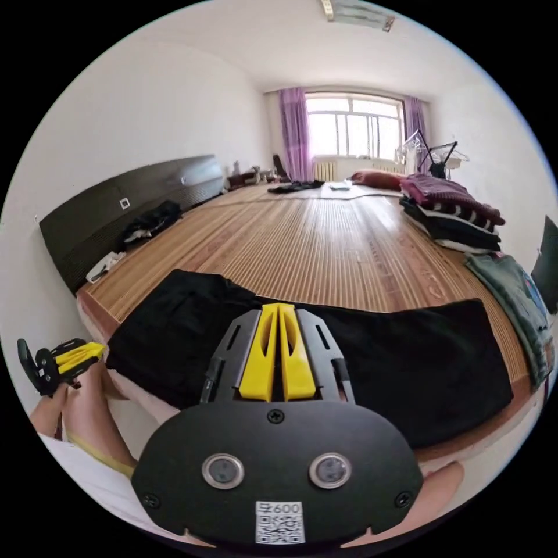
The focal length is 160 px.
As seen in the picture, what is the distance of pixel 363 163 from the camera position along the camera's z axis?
11.408ft

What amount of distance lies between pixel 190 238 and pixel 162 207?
2.064 feet

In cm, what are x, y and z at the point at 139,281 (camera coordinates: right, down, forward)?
(-61.4, -3.6, 57.1)

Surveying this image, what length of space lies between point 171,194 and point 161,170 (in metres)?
0.339

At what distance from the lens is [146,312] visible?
357mm

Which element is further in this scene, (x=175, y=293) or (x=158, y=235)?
(x=158, y=235)

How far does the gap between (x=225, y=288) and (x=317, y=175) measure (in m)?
5.216

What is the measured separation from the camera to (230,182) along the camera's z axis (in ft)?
8.537

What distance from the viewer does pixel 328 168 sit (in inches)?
152.99

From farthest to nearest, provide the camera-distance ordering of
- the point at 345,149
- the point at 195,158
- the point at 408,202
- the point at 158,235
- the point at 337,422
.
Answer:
the point at 345,149, the point at 195,158, the point at 158,235, the point at 408,202, the point at 337,422

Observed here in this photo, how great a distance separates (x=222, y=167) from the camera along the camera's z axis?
2353 mm

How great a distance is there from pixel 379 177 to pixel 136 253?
7.106 feet

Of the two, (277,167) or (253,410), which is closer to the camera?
(253,410)

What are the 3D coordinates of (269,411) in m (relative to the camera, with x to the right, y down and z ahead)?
(-0.003, 0.041, 0.046)

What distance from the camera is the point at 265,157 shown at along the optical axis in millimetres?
3666

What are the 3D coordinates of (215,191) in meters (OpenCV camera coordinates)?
(-0.999, -1.579, 2.262)

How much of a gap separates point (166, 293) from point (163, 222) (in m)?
1.062

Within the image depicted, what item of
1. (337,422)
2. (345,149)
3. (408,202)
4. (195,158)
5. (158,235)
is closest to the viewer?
(337,422)

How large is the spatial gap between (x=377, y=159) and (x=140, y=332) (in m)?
5.774

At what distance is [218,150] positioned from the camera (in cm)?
214.5

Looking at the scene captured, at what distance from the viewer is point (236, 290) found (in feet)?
1.194

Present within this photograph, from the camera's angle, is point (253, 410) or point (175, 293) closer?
point (253, 410)

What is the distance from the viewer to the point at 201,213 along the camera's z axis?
1.285 meters
